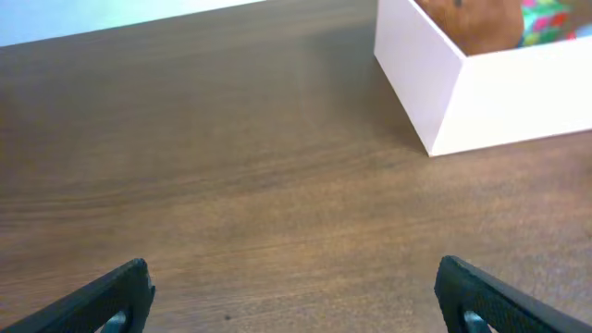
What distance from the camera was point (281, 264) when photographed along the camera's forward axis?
0.786 feet

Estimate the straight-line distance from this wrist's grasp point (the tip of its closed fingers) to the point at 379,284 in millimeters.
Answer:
150

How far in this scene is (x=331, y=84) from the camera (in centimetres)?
37.6

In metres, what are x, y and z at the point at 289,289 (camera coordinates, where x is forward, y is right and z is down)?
(0.226, -0.005, 0.093)

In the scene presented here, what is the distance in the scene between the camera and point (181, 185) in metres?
0.303

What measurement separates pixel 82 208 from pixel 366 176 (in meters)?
0.283

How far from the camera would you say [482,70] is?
214 mm

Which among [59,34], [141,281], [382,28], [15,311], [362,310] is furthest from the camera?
[59,34]

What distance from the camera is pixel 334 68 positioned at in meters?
0.395

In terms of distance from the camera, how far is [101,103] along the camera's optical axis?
1.352 ft

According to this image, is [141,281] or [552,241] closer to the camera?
[141,281]

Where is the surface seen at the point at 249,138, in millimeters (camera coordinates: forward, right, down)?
(334, -52, -32)

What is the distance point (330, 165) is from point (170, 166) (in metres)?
0.170

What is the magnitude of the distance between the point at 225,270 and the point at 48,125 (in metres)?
0.342

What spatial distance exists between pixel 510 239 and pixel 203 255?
245 millimetres

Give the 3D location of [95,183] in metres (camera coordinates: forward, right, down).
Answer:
(0.318, -0.214, 0.017)

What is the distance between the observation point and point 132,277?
3.36 inches

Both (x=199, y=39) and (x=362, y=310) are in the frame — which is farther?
(x=199, y=39)

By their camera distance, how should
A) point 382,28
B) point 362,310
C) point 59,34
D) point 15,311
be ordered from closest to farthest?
1. point 362,310
2. point 15,311
3. point 382,28
4. point 59,34

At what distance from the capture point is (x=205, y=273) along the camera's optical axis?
242mm

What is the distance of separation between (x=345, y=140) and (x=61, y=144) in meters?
0.345

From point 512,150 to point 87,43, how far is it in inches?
26.29

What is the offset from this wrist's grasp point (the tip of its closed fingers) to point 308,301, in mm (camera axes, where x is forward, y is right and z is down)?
(124, 10, 64)

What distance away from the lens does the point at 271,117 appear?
35.1 cm

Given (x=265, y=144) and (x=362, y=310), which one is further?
(x=265, y=144)

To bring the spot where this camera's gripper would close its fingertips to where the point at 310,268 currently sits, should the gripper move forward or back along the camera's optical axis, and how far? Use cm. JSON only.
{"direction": "forward", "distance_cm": 13.9}

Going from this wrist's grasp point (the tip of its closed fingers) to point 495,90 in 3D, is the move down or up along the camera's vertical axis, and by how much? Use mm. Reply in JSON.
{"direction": "up", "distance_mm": 93}
